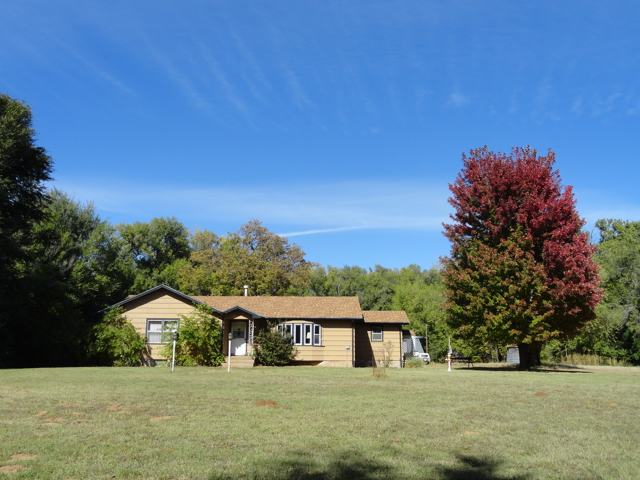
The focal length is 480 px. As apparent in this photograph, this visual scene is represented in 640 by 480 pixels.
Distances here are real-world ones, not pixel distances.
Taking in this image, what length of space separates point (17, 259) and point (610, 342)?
39.4 metres

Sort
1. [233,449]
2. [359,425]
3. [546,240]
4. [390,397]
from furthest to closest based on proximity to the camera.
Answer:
[546,240]
[390,397]
[359,425]
[233,449]

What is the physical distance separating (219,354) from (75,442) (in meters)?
19.3

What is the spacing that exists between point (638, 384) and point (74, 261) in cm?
2917

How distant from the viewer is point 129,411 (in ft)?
29.2

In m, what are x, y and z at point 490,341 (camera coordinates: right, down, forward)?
(8.62, 5.11, 24.45)

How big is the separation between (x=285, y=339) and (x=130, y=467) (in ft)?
66.0

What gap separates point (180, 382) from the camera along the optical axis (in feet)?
47.3

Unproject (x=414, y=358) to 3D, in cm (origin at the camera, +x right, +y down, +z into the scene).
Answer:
(600, 750, 3073)

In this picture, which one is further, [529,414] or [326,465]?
[529,414]

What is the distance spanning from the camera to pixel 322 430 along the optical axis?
7676 millimetres

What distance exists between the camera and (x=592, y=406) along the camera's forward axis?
34.0 ft

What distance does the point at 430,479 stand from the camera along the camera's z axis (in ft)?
17.6

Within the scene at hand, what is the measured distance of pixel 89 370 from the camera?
65.5 feet

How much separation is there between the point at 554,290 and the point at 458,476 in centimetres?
1729

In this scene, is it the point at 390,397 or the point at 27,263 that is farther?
the point at 27,263

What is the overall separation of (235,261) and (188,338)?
65.4 ft

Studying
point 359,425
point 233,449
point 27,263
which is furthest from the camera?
point 27,263

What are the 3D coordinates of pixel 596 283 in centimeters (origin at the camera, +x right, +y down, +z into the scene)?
(1214, 192, 2122)

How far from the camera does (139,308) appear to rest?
26.8m

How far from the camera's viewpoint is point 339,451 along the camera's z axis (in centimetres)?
640

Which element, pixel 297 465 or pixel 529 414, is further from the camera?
pixel 529 414

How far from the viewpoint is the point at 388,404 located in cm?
1044
